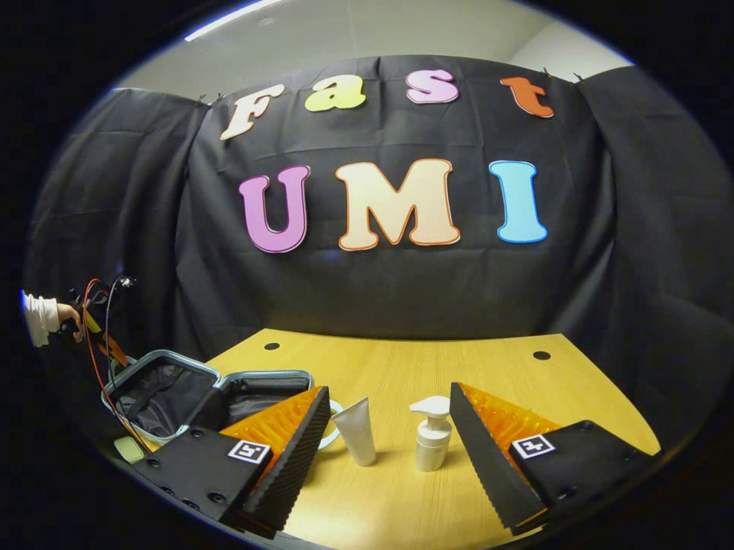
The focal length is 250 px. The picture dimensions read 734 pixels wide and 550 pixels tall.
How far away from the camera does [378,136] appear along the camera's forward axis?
701 mm

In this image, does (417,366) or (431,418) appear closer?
(431,418)

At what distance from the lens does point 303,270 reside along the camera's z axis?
0.800m

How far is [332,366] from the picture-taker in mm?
647

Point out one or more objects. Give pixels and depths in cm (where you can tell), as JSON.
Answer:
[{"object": "white pump bottle", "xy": [430, 434], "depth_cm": 23.8}, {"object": "white tube", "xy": [357, 430], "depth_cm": 25.7}, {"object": "suitcase", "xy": [164, 386]}]

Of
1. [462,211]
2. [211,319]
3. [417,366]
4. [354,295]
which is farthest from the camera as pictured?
[211,319]

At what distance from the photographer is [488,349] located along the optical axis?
2.102 ft

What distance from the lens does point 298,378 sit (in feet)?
1.615

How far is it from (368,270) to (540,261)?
21.95 inches

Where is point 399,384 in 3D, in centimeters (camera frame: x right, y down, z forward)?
(7.4, 30.1, 53.3)

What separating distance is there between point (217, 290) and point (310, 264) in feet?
1.559

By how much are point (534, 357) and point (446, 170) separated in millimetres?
694

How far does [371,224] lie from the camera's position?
729 millimetres

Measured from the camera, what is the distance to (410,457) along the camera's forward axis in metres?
0.296

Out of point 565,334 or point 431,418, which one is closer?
point 431,418

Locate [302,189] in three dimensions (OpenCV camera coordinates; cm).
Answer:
(-21.5, -31.7, 73.4)

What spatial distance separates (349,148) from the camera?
28.32 inches

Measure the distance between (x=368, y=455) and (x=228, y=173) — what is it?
1.106 meters
